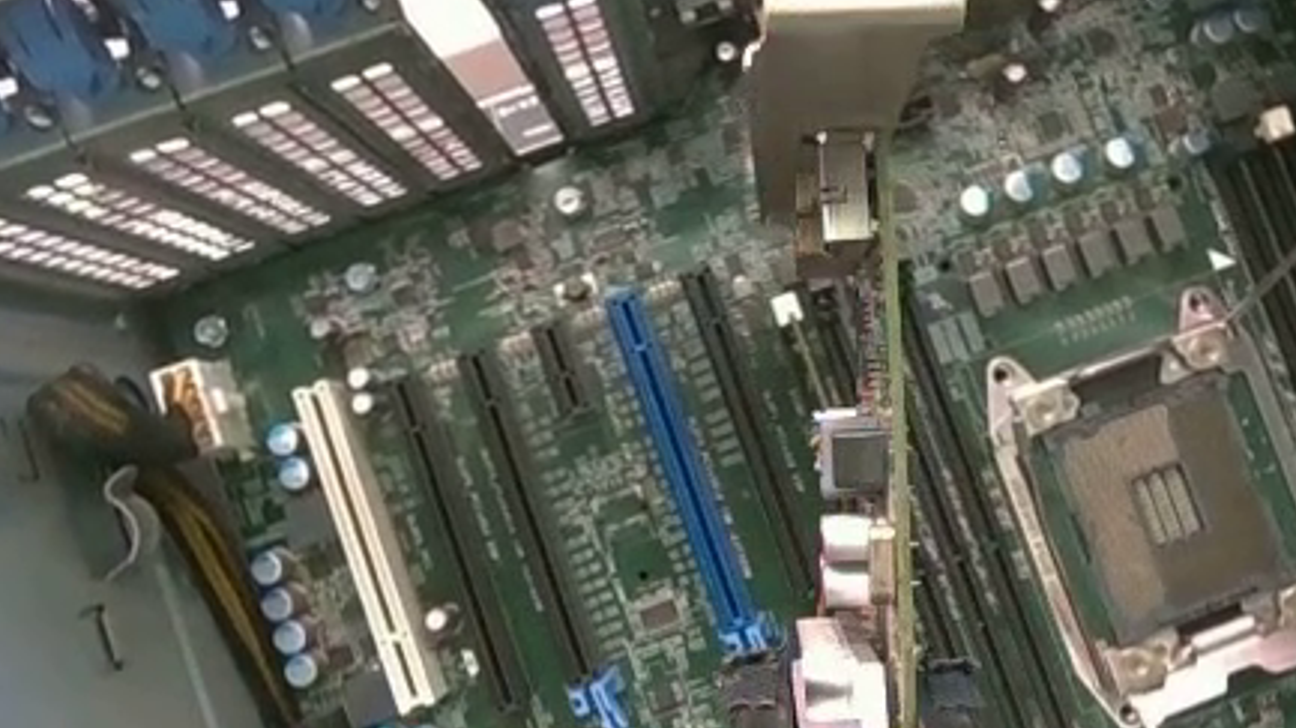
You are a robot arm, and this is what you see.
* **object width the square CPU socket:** 4.9 cm.
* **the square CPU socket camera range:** 30.8 cm.
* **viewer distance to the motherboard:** 30.9 cm.
